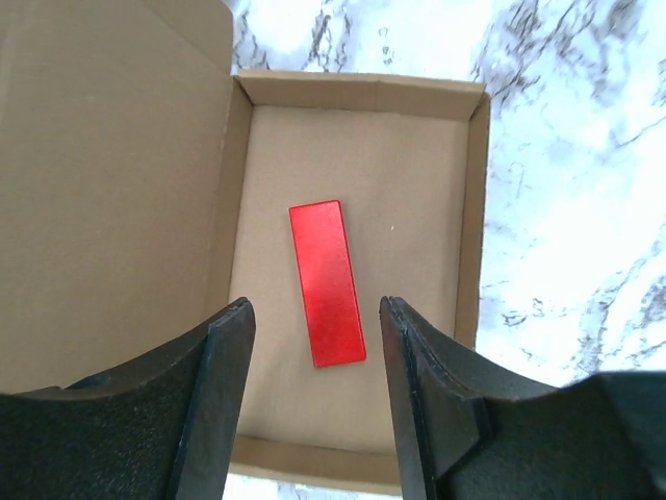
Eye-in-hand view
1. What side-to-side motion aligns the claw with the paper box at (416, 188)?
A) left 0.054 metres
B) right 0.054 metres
B
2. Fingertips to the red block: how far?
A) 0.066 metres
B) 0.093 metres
A
